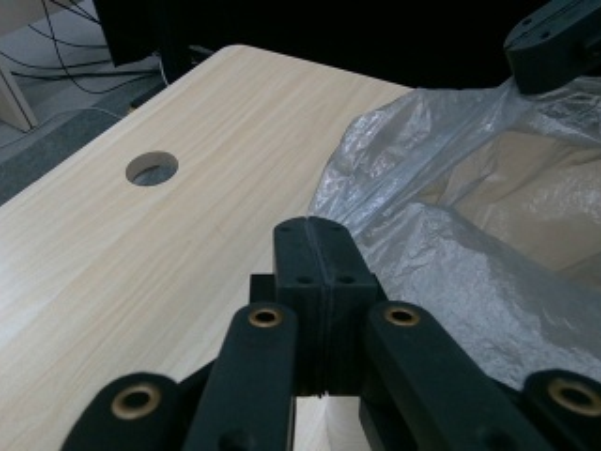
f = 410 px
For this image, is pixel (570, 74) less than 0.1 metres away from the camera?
nope
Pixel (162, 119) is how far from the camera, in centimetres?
42.8 centimetres
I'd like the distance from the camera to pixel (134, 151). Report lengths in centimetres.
39.3 centimetres
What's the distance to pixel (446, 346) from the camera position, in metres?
0.065 metres
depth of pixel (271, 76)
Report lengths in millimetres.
488 millimetres
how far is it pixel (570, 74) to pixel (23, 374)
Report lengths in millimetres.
323 millimetres
